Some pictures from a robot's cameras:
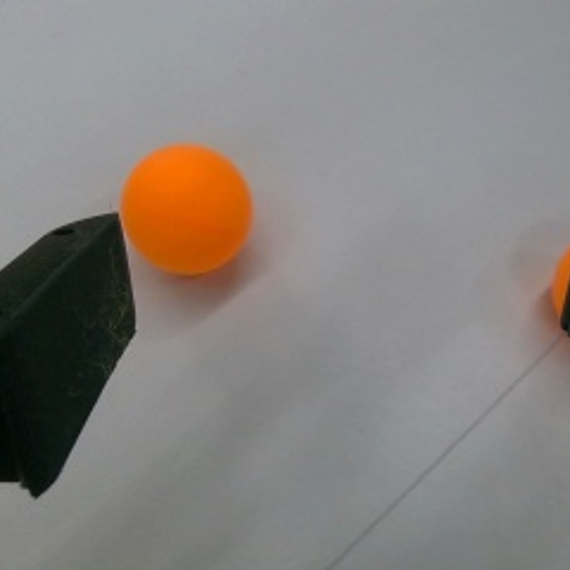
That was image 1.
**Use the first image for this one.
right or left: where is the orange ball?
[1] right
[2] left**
2

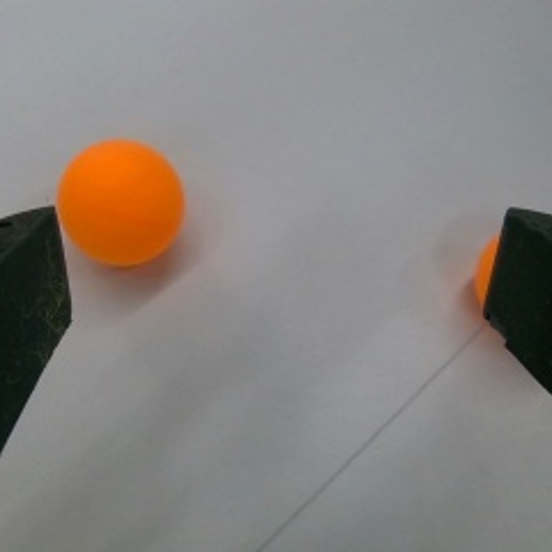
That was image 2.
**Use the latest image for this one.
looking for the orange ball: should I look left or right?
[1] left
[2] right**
1

